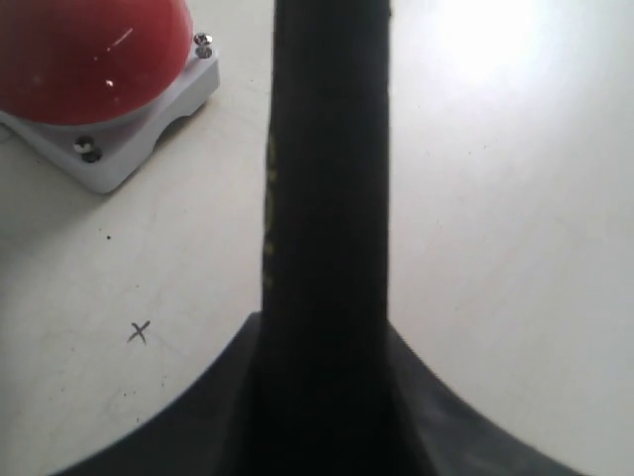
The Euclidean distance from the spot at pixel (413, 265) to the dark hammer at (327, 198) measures 6.1 in.
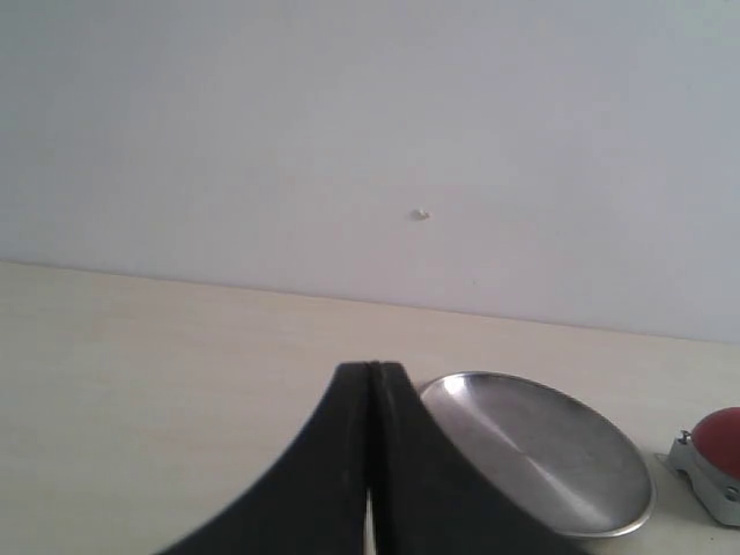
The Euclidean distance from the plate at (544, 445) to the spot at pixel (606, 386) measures 6.3 in.
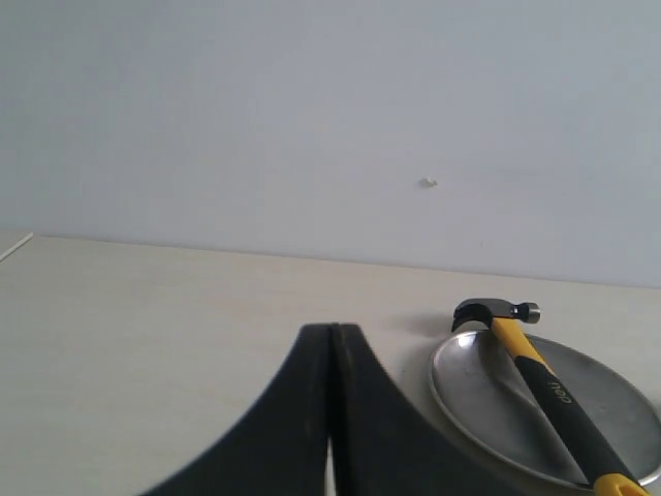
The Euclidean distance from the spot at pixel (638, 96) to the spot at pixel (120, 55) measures 25.0 in.
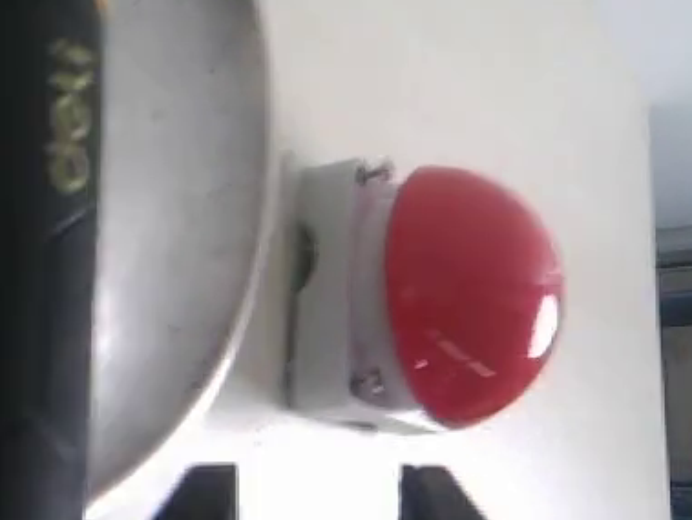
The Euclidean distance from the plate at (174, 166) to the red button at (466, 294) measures 3.9 in.
